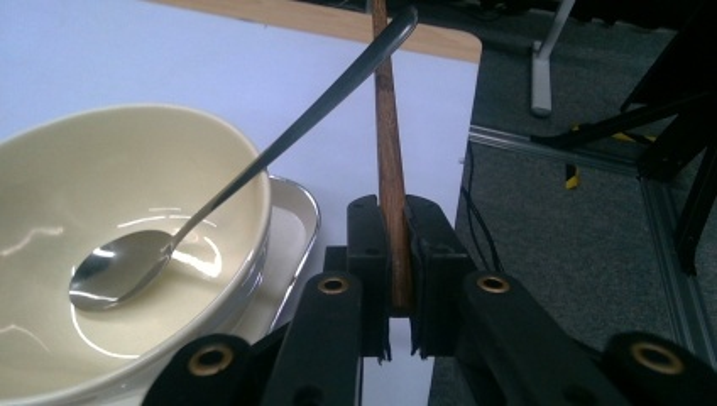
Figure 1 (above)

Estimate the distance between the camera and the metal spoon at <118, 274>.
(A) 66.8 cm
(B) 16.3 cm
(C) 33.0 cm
(B)
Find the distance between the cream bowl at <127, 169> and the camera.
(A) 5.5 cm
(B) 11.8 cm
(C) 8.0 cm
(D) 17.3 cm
(D)
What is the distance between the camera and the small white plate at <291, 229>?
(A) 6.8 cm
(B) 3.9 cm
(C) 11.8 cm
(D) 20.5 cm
(D)
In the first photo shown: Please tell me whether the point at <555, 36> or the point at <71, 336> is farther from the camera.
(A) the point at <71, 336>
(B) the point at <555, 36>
(B)
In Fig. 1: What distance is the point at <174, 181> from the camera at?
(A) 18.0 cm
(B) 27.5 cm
(A)
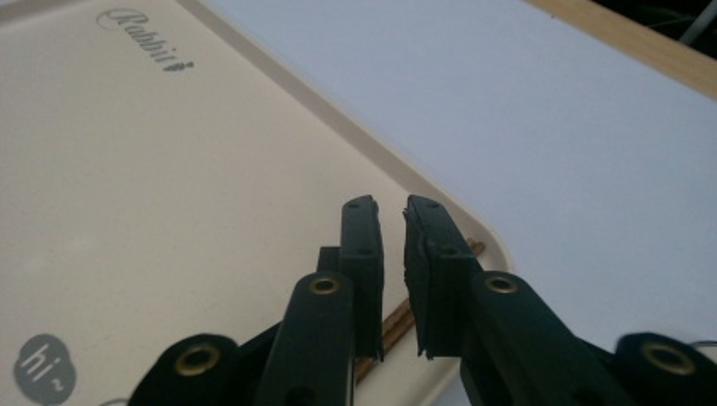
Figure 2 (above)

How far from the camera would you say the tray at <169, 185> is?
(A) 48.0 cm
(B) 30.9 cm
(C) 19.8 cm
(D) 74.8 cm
(C)
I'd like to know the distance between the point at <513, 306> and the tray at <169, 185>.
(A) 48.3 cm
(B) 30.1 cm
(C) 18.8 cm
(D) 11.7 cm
(C)
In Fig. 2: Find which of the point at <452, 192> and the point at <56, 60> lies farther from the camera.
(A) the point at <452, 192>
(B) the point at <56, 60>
(B)
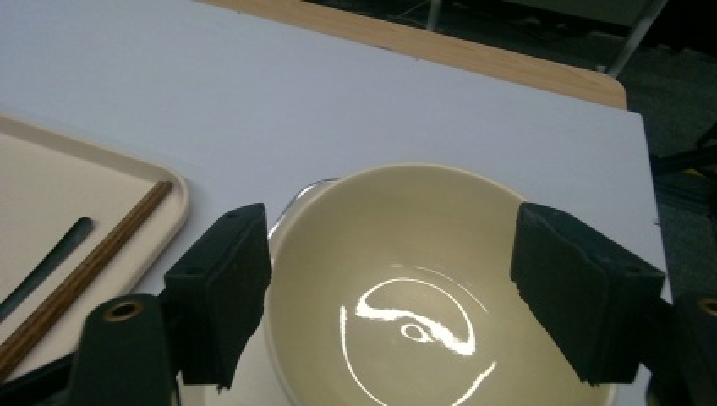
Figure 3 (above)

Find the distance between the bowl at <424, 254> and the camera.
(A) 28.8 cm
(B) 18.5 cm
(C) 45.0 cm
(B)
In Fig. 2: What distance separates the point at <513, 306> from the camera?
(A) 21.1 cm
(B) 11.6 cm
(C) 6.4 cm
(C)
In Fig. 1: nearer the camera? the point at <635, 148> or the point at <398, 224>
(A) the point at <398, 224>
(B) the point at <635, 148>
(A)
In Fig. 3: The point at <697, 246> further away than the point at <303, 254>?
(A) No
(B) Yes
(B)
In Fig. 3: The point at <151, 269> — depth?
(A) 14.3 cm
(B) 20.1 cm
(B)
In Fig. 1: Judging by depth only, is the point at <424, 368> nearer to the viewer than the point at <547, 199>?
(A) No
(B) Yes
(B)
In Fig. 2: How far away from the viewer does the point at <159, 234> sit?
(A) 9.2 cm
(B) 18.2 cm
(B)
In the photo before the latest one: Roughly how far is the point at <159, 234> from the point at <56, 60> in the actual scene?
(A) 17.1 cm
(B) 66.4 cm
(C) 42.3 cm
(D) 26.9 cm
(A)
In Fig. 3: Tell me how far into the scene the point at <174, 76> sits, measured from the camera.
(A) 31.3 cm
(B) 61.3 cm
(A)
